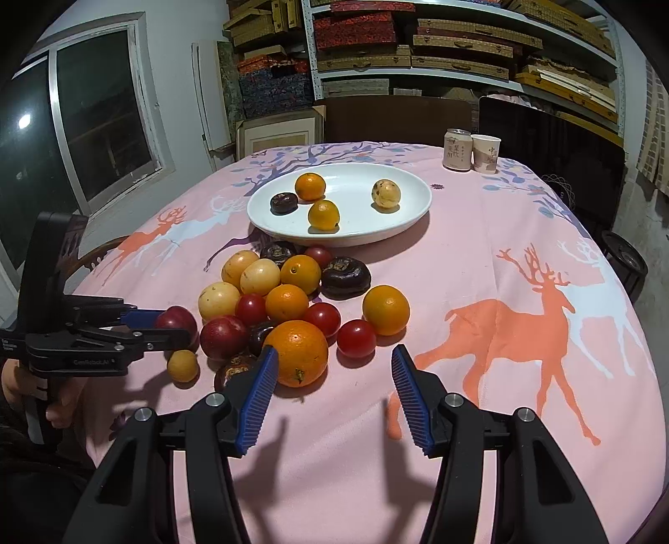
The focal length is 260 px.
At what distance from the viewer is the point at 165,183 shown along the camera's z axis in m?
1.176

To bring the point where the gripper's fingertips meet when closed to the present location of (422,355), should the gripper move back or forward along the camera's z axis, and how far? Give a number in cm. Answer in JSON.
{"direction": "forward", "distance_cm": 4.4}

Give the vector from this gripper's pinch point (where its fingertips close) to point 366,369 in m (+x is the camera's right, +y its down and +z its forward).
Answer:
(0.021, 0.024, 0.049)

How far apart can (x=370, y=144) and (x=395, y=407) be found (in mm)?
705

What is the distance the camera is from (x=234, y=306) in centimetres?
21.8

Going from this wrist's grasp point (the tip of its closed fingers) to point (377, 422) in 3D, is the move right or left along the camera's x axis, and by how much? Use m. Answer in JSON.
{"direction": "right", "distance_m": 0.025}

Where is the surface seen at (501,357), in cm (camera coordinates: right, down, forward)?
(13.1, 5.7, 16.8)

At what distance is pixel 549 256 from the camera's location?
0.246 metres

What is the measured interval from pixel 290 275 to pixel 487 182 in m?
0.448

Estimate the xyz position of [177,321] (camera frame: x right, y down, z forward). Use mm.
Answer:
(-134, 31, 187)

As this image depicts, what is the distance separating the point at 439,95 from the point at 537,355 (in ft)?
4.877

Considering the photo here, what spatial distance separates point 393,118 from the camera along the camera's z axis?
1.168 meters

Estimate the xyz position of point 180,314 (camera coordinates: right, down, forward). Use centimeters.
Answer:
(-13.5, 2.5, 19.4)

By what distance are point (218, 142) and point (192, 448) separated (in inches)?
73.11

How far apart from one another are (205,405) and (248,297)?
149 mm

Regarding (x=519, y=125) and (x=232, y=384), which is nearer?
(x=232, y=384)

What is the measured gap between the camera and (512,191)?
0.388 m

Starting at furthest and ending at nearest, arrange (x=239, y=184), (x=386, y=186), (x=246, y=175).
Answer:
(x=246, y=175) → (x=239, y=184) → (x=386, y=186)

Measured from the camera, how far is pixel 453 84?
38.50 inches

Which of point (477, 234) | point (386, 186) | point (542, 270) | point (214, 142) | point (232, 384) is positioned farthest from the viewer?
point (214, 142)

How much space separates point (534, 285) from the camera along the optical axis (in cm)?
21.7

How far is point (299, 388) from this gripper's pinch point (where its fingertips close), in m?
0.063

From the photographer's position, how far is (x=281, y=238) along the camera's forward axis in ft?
0.917

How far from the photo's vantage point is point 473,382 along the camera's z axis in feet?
0.517

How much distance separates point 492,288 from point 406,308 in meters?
0.099

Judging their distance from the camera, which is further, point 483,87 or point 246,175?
point 483,87

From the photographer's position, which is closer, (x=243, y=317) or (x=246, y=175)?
(x=243, y=317)
